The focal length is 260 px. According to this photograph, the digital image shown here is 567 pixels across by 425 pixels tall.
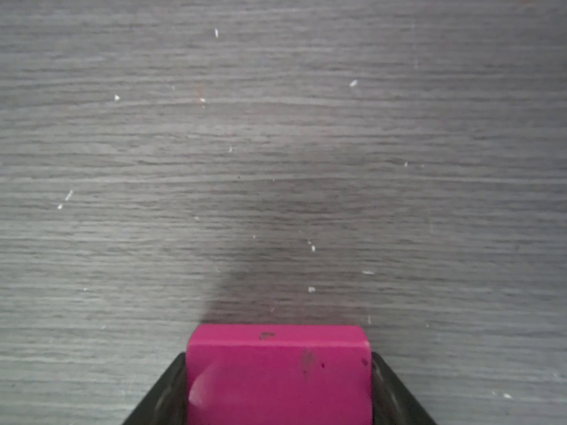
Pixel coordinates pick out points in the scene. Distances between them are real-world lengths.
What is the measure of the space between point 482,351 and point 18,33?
205 mm

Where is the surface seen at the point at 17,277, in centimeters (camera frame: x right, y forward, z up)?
(-10.4, 10.2, -2.4)

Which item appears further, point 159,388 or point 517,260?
point 517,260

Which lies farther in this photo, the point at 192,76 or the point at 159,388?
the point at 192,76

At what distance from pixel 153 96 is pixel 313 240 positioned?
78mm

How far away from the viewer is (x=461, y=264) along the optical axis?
94 millimetres

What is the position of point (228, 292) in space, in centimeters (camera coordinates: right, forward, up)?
(-2.0, 9.8, -2.8)

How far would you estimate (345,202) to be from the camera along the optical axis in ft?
0.315

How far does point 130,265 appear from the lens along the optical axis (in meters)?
0.100

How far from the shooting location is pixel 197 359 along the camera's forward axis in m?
0.082

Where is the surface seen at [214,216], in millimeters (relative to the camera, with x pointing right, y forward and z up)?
(-26, 98, -1)

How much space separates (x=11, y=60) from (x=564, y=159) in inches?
8.10

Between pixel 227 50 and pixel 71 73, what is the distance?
0.198 feet

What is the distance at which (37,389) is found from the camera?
0.103 m

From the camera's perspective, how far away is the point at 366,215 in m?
0.096

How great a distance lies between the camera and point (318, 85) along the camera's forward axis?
0.096 meters

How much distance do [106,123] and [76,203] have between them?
0.101 ft

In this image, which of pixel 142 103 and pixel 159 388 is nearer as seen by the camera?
pixel 159 388

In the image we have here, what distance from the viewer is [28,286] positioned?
0.102 m

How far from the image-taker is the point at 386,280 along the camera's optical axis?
0.096 m

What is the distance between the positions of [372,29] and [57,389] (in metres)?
0.174
